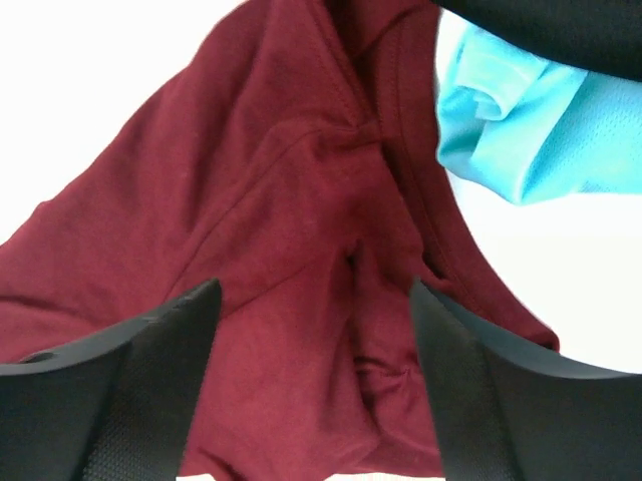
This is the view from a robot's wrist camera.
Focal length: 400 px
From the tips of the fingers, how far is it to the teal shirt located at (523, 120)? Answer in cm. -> about 9.2 centimetres
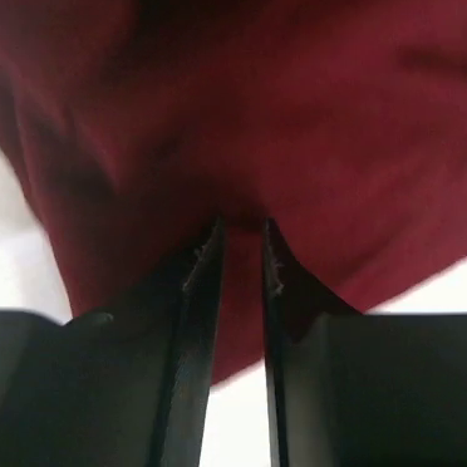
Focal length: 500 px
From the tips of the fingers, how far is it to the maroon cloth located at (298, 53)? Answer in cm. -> about 5.5 centimetres
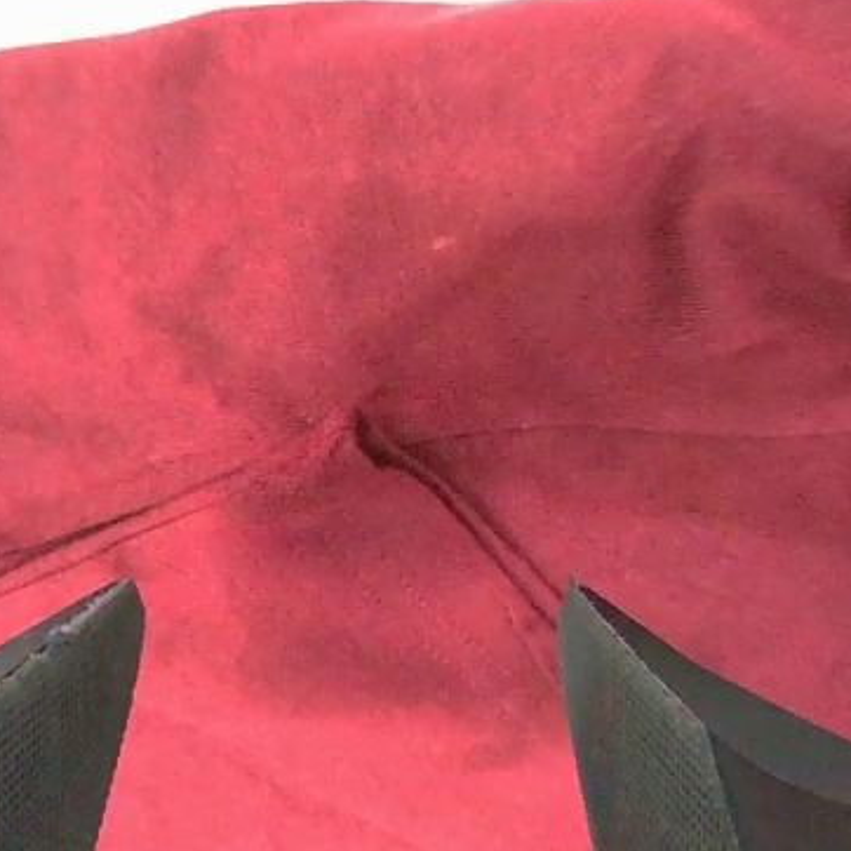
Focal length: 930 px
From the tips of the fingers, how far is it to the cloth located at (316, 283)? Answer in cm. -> about 5.6 centimetres
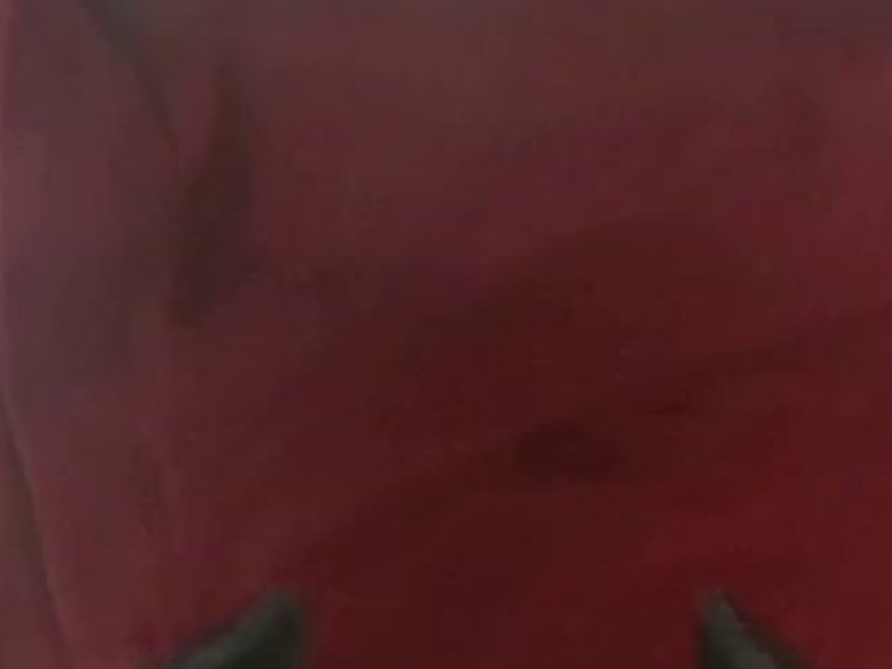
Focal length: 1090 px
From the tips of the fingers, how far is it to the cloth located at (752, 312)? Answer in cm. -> about 8.5 centimetres
